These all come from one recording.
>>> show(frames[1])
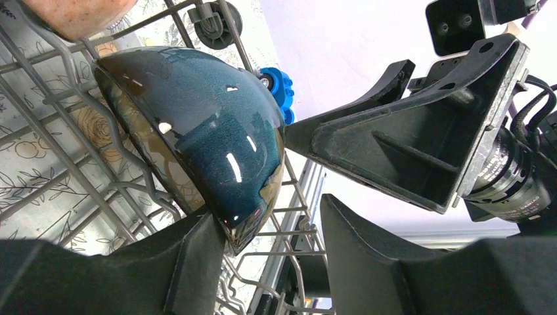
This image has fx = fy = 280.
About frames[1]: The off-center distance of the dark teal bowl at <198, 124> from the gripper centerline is 1 inch left.
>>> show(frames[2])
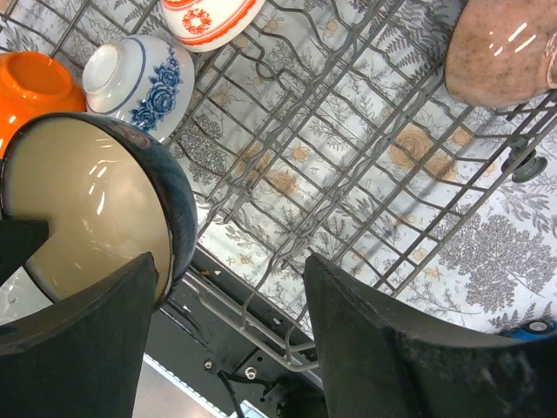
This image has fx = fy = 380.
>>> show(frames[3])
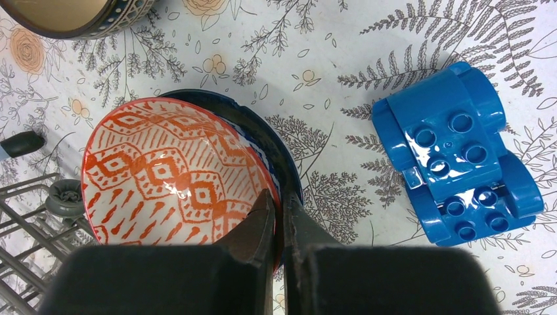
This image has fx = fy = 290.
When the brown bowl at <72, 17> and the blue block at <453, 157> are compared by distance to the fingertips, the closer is the blue block.
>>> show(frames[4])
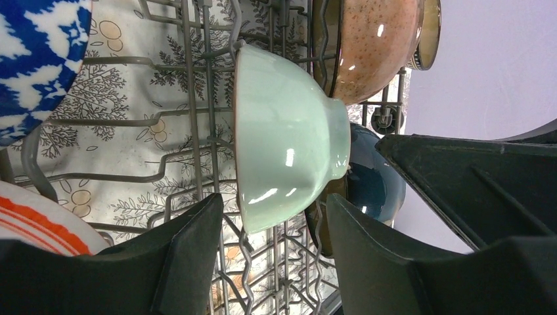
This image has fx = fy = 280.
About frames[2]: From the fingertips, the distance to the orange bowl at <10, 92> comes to 11 inches.
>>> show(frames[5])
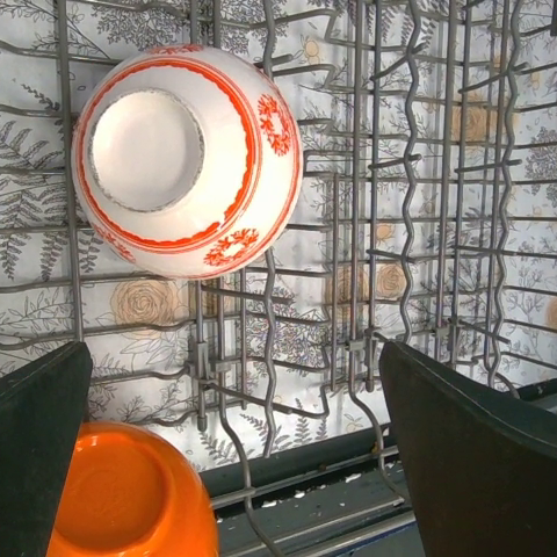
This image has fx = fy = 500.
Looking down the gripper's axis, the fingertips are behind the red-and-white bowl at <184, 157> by 3 inches.
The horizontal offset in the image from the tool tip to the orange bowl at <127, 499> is 2 inches left.
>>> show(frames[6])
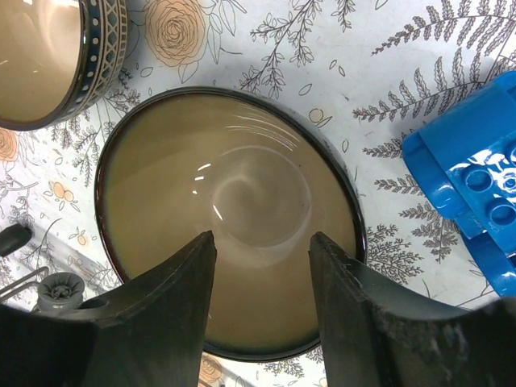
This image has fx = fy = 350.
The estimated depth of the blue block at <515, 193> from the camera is 5 inches.
